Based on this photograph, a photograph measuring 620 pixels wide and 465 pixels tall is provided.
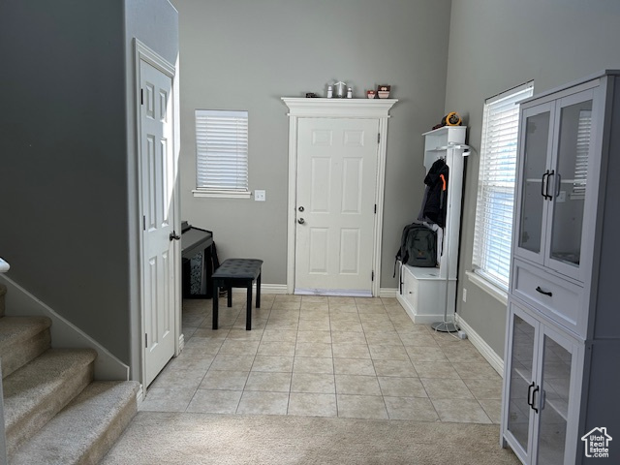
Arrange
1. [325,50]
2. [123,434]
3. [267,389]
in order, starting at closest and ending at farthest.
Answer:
[123,434] < [267,389] < [325,50]

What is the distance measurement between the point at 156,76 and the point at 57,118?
0.71 m

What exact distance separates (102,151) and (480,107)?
2998mm

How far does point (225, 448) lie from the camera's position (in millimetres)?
2471

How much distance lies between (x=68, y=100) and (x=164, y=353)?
1754mm

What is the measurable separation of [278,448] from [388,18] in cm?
447

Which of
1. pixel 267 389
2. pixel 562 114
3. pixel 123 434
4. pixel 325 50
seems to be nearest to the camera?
pixel 562 114

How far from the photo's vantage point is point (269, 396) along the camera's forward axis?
3070mm

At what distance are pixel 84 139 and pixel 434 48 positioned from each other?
12.9 ft

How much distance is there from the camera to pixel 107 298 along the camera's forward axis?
9.07ft

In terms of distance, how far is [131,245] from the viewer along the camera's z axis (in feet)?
8.97

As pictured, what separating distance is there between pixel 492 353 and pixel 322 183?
263 cm

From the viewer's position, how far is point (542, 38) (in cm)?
306

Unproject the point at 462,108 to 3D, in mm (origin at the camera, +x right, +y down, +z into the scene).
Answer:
(1443, -1177, 4656)

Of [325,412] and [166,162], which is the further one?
[166,162]

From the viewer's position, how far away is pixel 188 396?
9.97 ft

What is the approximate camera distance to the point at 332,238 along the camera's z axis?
18.4ft

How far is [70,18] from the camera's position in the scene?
261 cm

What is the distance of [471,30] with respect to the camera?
447 centimetres

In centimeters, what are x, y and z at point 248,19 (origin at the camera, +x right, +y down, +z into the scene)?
(-66, -228, 528)

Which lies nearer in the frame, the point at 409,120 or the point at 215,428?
the point at 215,428

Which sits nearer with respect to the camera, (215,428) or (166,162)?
(215,428)

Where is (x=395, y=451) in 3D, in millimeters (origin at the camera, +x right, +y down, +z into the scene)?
(432, 1106, 2480)
